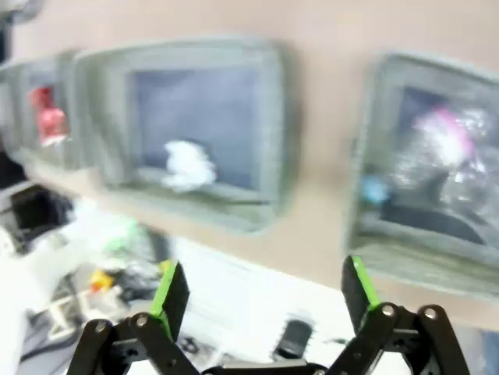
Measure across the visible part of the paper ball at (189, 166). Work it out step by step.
Real size ≈ 7.0 cm
Edges: (189, 141), (189, 191)
Apparent size = 191 - 141 = 50 px
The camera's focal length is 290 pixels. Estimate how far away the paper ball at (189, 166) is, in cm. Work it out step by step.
Distance from the camera = focal length · real size / apparent size = 290 · 7.0 / 50 = 40.6 cm
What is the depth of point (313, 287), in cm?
59.0
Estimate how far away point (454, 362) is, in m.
0.06
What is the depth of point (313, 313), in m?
0.62
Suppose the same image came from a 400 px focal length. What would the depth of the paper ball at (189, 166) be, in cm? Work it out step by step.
Distance from the camera = focal length · real size / apparent size = 400 · 7.0 / 50 = 56.0 cm
